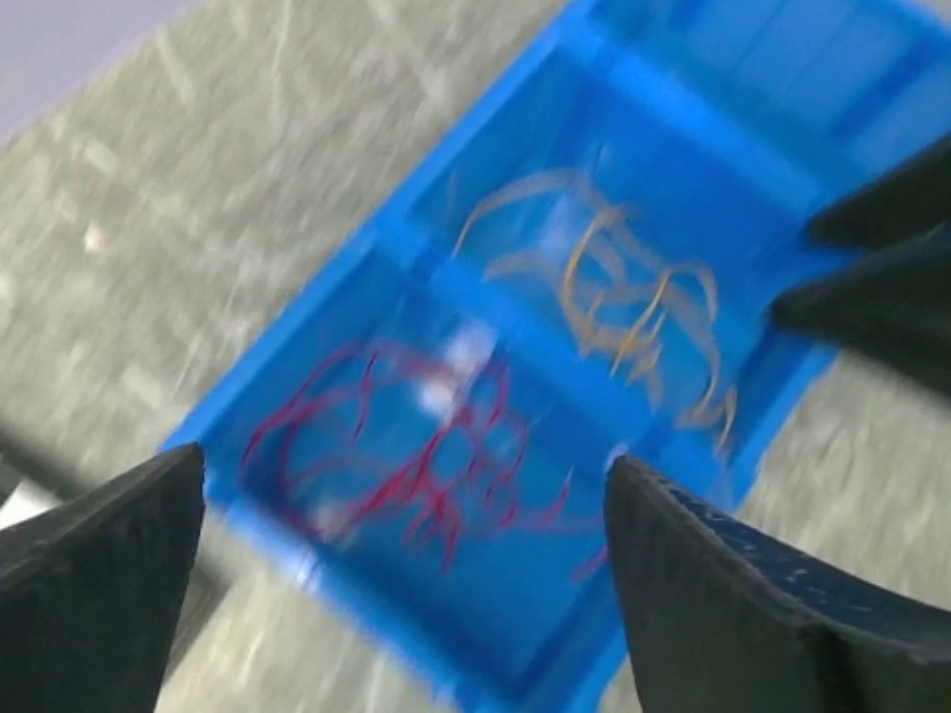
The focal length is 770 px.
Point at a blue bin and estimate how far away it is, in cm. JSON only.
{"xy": [731, 77], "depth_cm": 53.6}
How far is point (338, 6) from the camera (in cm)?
52.9
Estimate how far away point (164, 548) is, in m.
0.13
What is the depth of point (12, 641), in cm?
8.3
